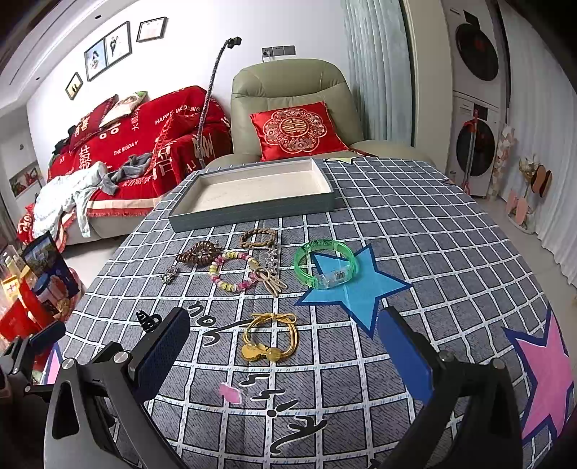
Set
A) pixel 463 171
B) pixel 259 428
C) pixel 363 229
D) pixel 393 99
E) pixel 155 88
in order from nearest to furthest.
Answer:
pixel 259 428
pixel 363 229
pixel 393 99
pixel 463 171
pixel 155 88

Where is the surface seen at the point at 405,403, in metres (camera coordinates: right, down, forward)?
(0.102, 0.130, 0.128)

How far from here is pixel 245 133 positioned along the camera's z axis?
113.9cm

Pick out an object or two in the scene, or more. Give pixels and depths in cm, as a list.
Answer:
- gold tassel charm (270, 281): 25.4 cm
- green armchair (288, 79): 104.5 cm

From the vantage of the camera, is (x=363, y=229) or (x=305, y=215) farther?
(x=305, y=215)

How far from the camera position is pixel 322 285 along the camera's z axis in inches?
9.33

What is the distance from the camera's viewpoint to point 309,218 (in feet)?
1.175

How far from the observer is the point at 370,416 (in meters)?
0.128

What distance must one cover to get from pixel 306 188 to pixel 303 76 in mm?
1082

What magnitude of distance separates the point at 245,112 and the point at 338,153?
0.626m

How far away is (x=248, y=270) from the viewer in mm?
278

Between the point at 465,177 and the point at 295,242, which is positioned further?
the point at 465,177

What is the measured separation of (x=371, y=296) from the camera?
0.735 feet

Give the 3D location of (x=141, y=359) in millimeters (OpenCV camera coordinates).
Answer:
(-51, 41, 61)

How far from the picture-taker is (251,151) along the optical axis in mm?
1162

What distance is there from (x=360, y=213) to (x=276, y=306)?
0.221 meters

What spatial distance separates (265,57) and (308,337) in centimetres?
189.1

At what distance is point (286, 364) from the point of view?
0.584 feet
